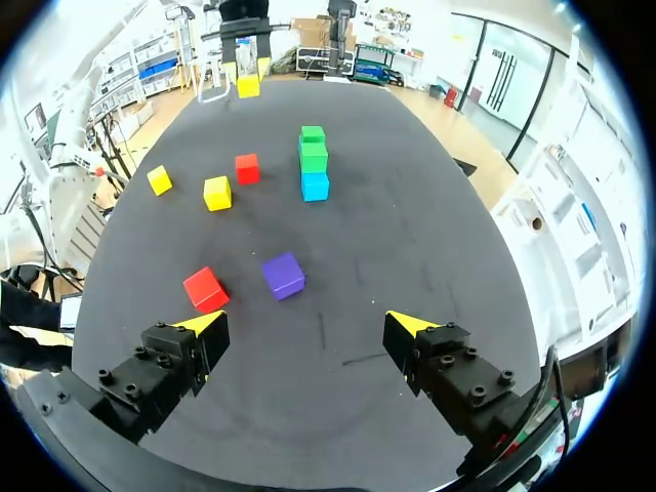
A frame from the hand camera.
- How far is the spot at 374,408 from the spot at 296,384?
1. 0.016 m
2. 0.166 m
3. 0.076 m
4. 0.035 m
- 3.
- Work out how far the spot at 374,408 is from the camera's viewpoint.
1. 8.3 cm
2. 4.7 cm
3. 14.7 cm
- 3.
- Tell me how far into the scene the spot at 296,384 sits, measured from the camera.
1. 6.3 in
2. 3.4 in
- 1.
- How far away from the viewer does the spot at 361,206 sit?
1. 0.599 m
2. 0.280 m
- 2.
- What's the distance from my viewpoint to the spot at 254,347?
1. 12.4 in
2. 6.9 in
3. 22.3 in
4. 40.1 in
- 2.
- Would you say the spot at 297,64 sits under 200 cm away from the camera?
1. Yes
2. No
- 2.
